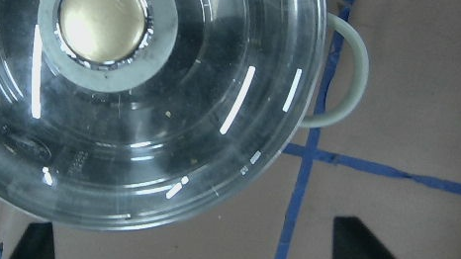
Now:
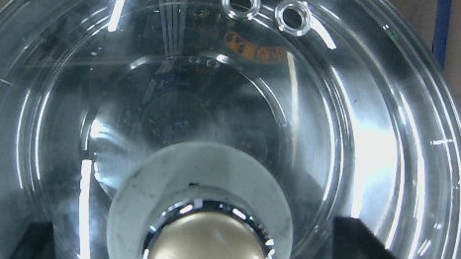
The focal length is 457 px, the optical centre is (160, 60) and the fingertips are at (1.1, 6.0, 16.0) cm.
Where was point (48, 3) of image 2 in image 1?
out of view
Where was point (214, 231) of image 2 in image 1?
out of view
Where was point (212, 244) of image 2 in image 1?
out of view
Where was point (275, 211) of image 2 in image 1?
[166, 11]
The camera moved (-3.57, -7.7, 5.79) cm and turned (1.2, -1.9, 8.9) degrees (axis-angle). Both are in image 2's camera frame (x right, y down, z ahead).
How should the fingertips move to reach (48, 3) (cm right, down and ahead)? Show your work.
Same point in image 1: out of view, so can't triangulate
Depth by eye ≈ 20.7 cm
Right of the camera = (x − centre x) × depth ÷ focal length = (48 − 160) × 20.7 ÷ 457 = -5.1 cm
Down from the camera = (y − centre y) × depth ÷ focal length = (3 − 60) × 20.7 ÷ 457 = -2.6 cm
Offset = (right, down, depth) − fingertips = (-5.1, -2.6, 20.7) − (1.1, 6.0, 16.0) = (-6.2, -8.6, 4.7) cm
Between the fingers? no
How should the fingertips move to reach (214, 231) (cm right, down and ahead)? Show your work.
Same point in image 1: out of view, so can't triangulate
Depth by eye ≈ 14.4 cm
Right of the camera = (x − centre x) × depth ÷ focal length = (214 − 160) × 14.4 ÷ 457 = 1.7 cm
Down from the camera = (y − centre y) × depth ÷ focal length = (231 − 60) × 14.4 ÷ 457 = 5.4 cm
Offset = (right, down, depth) − fingertips = (1.7, 5.4, 14.4) − (1.1, 6.0, 16.0) = (0.6, -0.6, -1.6) cm
Between the fingers? yes
